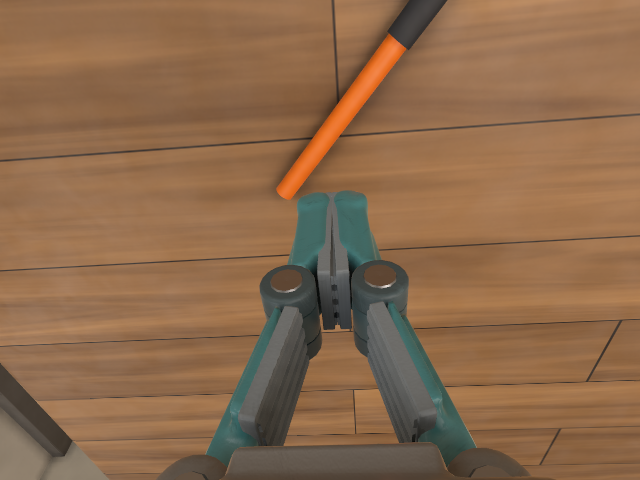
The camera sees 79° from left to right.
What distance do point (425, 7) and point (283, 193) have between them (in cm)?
12.6

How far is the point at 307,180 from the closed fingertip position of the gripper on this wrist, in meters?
0.12

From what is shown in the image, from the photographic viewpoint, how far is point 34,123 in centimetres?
23.4

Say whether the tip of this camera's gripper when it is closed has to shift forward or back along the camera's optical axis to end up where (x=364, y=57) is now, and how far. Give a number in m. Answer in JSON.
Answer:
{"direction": "forward", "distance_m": 0.073}

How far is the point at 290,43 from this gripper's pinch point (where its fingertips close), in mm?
127

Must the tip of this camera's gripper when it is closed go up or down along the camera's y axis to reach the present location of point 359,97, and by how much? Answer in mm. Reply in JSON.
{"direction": "up", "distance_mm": 77}

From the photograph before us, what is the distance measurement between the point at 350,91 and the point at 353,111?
0.42 inches

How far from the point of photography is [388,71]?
20.5 centimetres

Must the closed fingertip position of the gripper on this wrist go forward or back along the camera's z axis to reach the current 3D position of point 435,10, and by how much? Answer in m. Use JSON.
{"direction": "forward", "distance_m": 0.049}

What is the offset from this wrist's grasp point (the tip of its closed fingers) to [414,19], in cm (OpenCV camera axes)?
(4.1, -10.6, 5.1)

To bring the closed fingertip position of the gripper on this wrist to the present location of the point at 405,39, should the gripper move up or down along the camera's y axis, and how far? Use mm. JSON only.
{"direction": "up", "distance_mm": 99}

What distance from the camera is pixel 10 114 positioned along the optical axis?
0.758 ft

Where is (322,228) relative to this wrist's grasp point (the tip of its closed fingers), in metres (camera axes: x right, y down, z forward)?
(-0.004, -0.004, -0.016)

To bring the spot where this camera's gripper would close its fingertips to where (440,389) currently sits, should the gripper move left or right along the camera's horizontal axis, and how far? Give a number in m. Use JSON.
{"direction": "right", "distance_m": 0.021}

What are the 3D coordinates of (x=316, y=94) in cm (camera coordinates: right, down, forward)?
(-0.2, -8.3, 22.1)

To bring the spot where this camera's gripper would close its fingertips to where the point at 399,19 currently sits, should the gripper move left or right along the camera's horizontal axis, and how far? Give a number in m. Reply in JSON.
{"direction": "right", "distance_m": 0.034}

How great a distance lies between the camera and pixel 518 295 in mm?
314

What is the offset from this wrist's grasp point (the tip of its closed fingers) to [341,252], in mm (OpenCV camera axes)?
(1, 3, -25)

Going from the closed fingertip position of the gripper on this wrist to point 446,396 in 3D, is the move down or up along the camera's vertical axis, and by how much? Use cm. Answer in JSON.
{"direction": "down", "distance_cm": 3.2}
